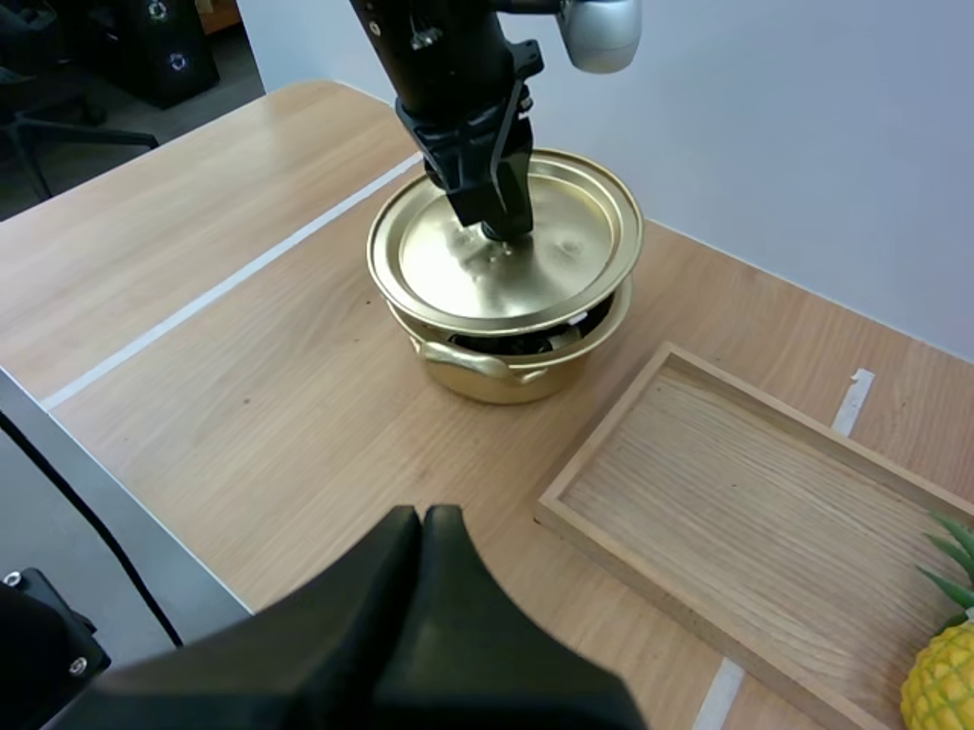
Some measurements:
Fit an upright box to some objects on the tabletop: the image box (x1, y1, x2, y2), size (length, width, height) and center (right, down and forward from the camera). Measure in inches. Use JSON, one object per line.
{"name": "gold metal pot", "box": [390, 278, 632, 405], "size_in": [5.5, 2.0, 3.5], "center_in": [0.6, 0.3, 14.6]}

